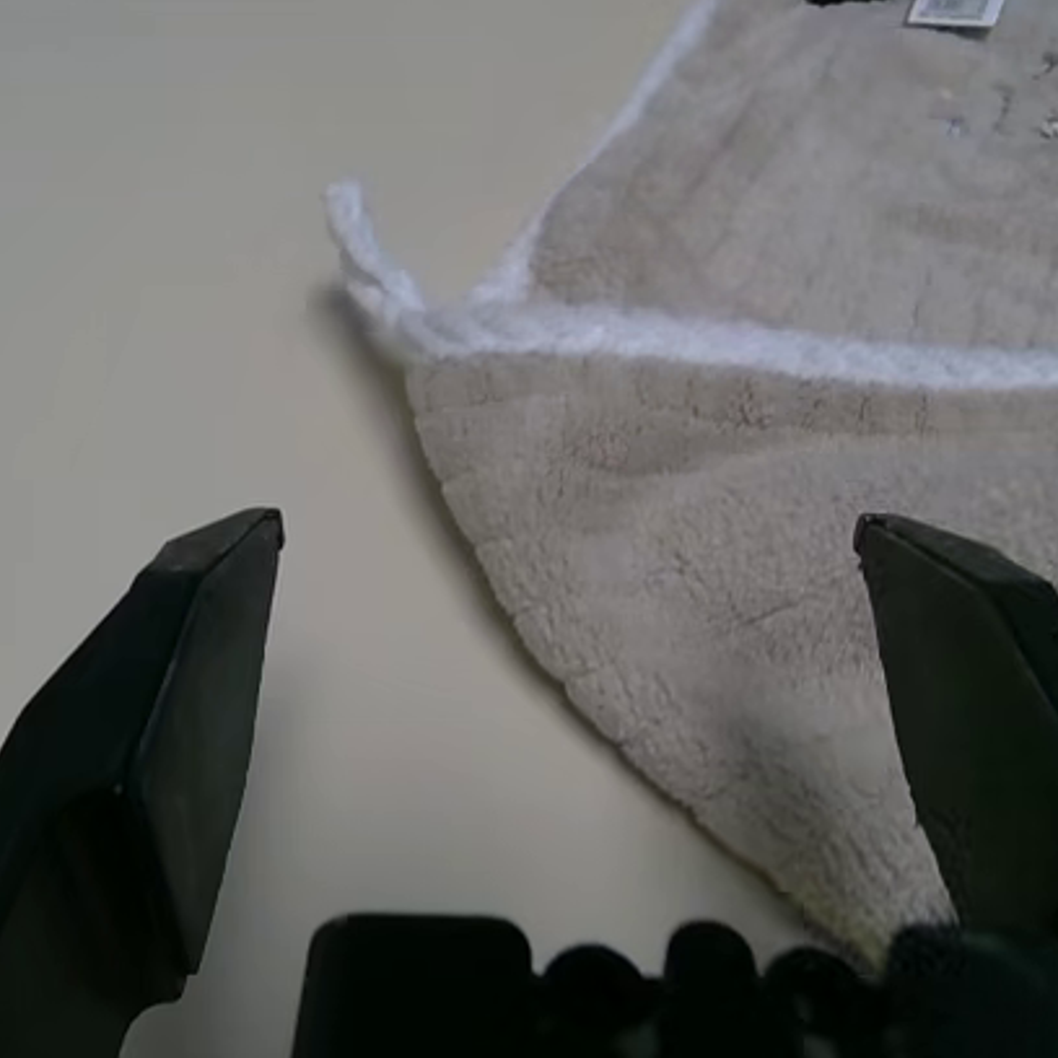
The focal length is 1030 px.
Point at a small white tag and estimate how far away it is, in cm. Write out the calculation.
Position in the image: (947, 6)
Endpoints: (914, 5), (1002, 5)
Size in pixels = 1002 - 914 = 88 px
Actual size ≈ 2.8 cm
Distance = focal length · actual size / size in pixels = 1030 · 2.8 / 88 = 32.8 cm
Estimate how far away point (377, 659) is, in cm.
18.7
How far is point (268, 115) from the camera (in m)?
0.308
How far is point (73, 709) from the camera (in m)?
0.081
